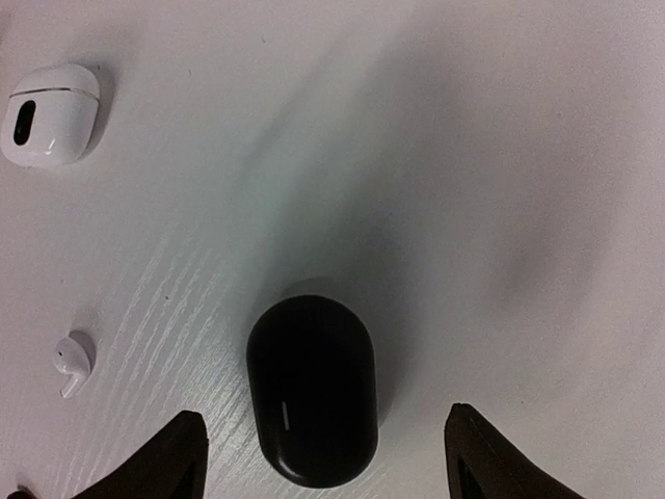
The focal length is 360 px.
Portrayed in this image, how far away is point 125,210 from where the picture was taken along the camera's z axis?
4.90 inches

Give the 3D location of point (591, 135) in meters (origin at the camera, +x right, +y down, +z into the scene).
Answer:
(0.110, -0.047, 0.115)

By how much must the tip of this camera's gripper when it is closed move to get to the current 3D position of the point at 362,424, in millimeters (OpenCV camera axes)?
(12, 1, 7)

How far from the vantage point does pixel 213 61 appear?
12.2cm

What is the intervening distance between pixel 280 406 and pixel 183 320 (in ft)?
0.163

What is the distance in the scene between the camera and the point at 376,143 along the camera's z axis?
0.119 m

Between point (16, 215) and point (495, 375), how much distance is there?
0.223 metres

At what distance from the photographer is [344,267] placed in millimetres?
120

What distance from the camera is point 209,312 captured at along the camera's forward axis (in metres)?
0.123

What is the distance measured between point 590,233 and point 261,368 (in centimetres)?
13.2

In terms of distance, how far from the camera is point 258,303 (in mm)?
122

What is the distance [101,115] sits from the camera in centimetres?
12.5

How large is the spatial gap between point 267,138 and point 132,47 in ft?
0.268

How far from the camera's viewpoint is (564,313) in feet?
0.380

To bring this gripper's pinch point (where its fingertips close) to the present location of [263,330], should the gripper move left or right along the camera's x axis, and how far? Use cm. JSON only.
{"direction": "left", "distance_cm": 1.8}

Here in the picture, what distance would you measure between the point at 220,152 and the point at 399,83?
0.228 ft

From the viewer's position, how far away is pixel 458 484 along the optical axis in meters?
0.083

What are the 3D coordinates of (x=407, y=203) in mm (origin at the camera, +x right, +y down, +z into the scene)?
(28, -16, 119)

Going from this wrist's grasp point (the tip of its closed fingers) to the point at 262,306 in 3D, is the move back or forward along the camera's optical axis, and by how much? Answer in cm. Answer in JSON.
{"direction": "forward", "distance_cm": 2.8}

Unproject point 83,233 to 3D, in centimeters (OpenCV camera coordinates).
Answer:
(-10.1, -0.7, 12.6)

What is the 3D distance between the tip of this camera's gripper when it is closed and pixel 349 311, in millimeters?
38

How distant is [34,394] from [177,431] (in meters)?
0.122
